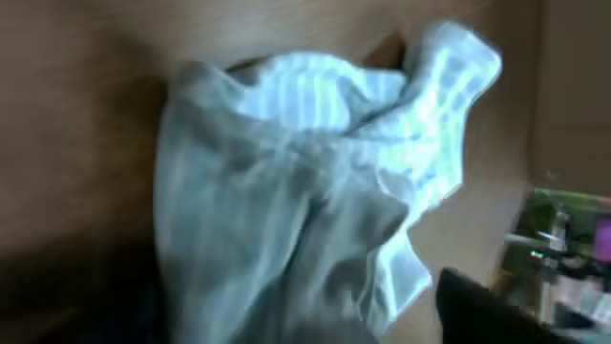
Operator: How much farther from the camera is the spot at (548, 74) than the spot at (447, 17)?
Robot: 328mm.
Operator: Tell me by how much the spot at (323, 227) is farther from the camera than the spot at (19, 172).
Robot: 37mm.
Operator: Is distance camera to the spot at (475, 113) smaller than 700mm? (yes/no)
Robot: Yes.
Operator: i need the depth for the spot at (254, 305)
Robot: 95mm.
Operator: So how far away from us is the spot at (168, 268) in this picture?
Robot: 88mm.
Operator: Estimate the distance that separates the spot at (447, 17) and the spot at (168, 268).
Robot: 251mm.
